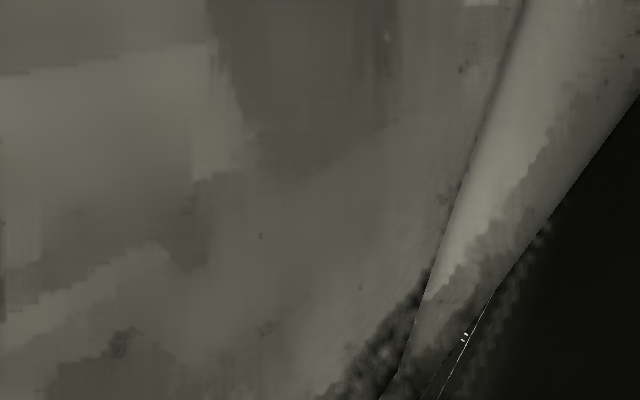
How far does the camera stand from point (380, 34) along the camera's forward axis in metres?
0.136

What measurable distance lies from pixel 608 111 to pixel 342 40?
1.217 feet

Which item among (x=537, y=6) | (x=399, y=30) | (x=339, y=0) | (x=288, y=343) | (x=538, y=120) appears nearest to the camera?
(x=339, y=0)

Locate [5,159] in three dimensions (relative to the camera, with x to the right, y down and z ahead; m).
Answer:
(-0.085, -0.011, 0.061)

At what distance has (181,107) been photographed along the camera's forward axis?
8.3 centimetres

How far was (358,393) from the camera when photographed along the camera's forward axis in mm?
653

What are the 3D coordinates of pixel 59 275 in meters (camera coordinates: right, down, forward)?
(-0.091, 0.026, 0.079)

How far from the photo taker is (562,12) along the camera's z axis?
26.0 cm

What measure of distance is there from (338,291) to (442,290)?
55.6 centimetres

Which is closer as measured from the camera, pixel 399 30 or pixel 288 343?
pixel 399 30

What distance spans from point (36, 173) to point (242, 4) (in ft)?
0.282

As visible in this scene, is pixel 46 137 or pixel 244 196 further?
pixel 244 196

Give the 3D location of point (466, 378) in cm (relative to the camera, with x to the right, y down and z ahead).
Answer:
(17.3, 21.1, 26.6)

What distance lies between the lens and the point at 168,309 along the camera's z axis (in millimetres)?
114

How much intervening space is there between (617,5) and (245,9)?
39.0cm

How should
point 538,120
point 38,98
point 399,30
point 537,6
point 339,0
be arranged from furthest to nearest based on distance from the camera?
1. point 538,120
2. point 537,6
3. point 399,30
4. point 339,0
5. point 38,98

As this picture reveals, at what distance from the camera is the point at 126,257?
0.298 feet

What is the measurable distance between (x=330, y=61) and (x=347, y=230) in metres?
0.136

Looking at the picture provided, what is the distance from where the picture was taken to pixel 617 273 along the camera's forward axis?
3.71 inches

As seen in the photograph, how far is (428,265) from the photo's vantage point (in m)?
0.579

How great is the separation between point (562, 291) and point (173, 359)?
23.7 cm

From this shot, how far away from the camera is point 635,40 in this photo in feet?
0.774

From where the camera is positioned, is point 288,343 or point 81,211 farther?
point 288,343
